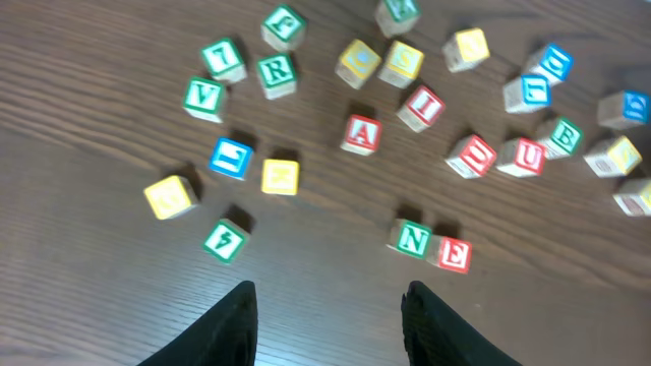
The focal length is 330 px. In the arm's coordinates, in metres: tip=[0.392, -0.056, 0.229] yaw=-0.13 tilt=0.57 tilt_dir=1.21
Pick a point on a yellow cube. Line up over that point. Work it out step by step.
Yellow cube: at (279, 169)
Going straight down, the gripper lands at: (291, 240)
Gap right in the image ≈ -0.015 m
Gap up in the image ≈ 0.066 m
Image right, in the arm's axes = (cos(yaw), sin(yaw)) = (cos(-0.13), sin(-0.13)) = (0.992, -0.130)
Image up, in the arm's axes = (-sin(yaw), cos(yaw)) = (0.130, 0.992)
Move = gap right · image right + gap up · image up = -0.015 · (0.992, -0.130) + 0.066 · (0.130, 0.992) = (-0.006, 0.067) m
Goal = tip + move = (0.392, -0.056) + (-0.006, 0.067) = (0.386, 0.011) m
Length of the move = √((-0.006)² + 0.067²) = 0.067 m
Lined up to begin with (within 0.02 m)? 0.067 ≥ 0.02, so no
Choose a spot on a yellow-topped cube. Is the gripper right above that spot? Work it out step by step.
Yellow-topped cube: at (360, 60)
Going straight down, the gripper lands at: (291, 240)
Gap right in the image ≈ 0.060 m
Gap up in the image ≈ 0.173 m
Image right, in the arm's axes = (cos(yaw), sin(yaw)) = (cos(-0.13), sin(-0.13)) = (0.992, -0.130)
Image up, in the arm's axes = (-sin(yaw), cos(yaw)) = (0.130, 0.992)
Move = gap right · image right + gap up · image up = 0.060 · (0.992, -0.130) + 0.173 · (0.130, 0.992) = (0.082, 0.164) m
Goal = tip + move = (0.392, -0.056) + (0.082, 0.164) = (0.474, 0.108) m
Length of the move = √(0.082² + 0.164²) = 0.183 m
Lined up (within 0.02 m)? 0.183 ≥ 0.02, so no
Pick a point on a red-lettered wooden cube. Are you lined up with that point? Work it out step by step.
Red-lettered wooden cube: at (423, 107)
Going straight down, the gripper lands at: (291, 240)
Gap right in the image ≈ 0.123 m
Gap up in the image ≈ 0.131 m
Image right, in the arm's axes = (cos(yaw), sin(yaw)) = (cos(-0.13), sin(-0.13)) = (0.992, -0.130)
Image up, in the arm's axes = (-sin(yaw), cos(yaw)) = (0.130, 0.992)
Move = gap right · image right + gap up · image up = 0.123 · (0.992, -0.130) + 0.131 · (0.130, 0.992) = (0.139, 0.114) m
Goal = tip + move = (0.392, -0.056) + (0.139, 0.114) = (0.531, 0.058) m
Length of the move = √(0.139² + 0.114²) = 0.180 m
Lined up (within 0.02 m)? 0.180 ≥ 0.02, so no
